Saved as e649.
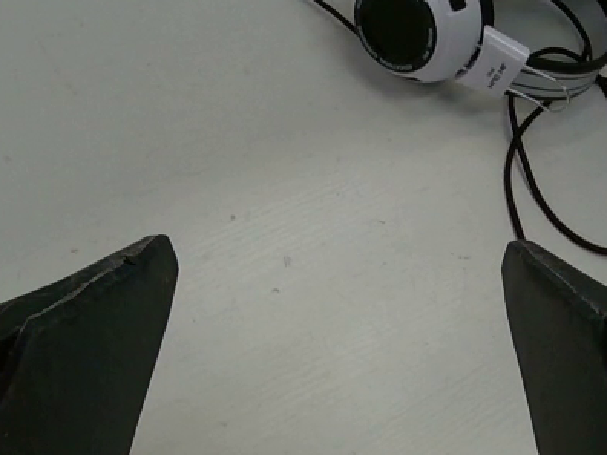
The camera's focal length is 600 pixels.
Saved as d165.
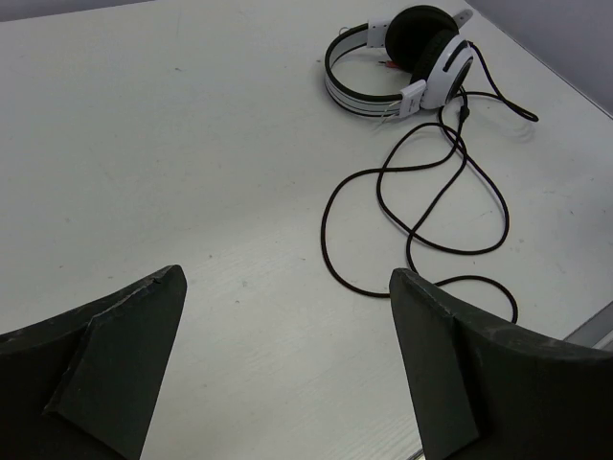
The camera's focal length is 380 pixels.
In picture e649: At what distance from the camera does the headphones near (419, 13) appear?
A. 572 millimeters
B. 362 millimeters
B. 362 millimeters
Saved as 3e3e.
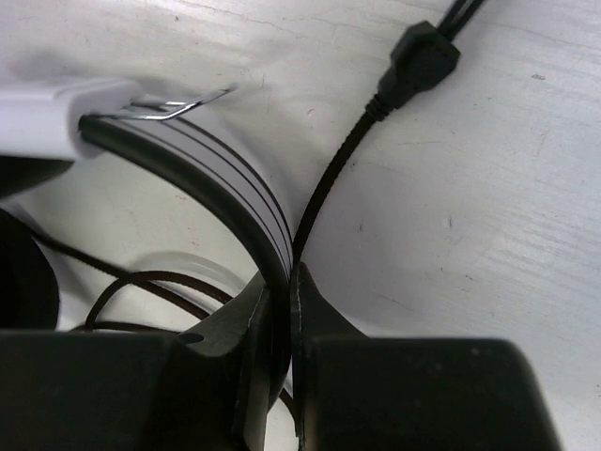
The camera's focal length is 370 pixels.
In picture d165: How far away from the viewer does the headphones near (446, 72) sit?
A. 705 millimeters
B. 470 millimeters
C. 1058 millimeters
B. 470 millimeters
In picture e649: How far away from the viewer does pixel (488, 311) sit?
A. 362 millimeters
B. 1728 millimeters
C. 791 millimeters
A. 362 millimeters
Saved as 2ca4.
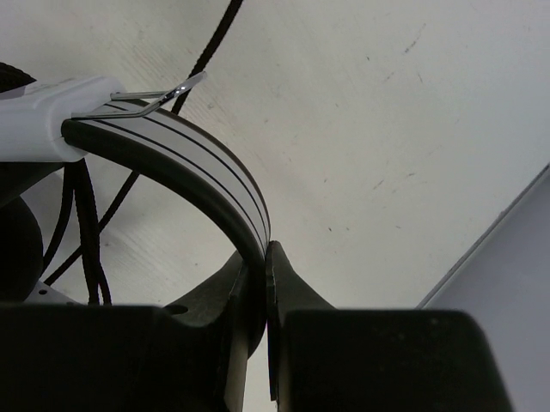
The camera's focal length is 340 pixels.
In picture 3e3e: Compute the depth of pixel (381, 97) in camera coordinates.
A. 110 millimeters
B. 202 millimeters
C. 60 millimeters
A. 110 millimeters
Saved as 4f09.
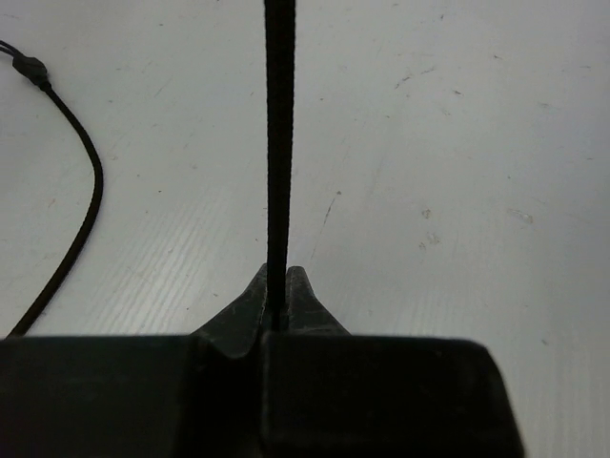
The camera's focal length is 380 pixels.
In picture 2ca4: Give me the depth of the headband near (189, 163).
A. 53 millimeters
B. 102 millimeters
B. 102 millimeters
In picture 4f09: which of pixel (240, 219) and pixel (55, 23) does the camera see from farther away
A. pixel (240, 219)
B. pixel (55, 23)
B. pixel (55, 23)
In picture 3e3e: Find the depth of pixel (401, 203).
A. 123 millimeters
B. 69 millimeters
A. 123 millimeters
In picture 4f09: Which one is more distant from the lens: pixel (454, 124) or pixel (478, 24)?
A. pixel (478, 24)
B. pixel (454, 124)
A. pixel (478, 24)
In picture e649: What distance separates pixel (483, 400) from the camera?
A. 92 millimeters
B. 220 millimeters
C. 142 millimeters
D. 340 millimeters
D. 340 millimeters
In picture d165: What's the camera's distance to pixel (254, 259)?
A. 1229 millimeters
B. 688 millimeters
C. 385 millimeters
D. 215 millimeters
C. 385 millimeters
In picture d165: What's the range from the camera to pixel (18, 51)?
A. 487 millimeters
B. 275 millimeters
A. 487 millimeters
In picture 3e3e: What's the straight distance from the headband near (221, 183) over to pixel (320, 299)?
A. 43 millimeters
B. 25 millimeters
A. 43 millimeters
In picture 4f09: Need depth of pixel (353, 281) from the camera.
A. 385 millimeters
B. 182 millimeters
B. 182 millimeters
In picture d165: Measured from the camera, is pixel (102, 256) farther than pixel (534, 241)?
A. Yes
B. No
B. No
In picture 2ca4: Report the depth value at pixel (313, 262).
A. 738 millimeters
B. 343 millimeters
B. 343 millimeters
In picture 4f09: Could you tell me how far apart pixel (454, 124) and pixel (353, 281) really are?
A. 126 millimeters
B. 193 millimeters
A. 126 millimeters
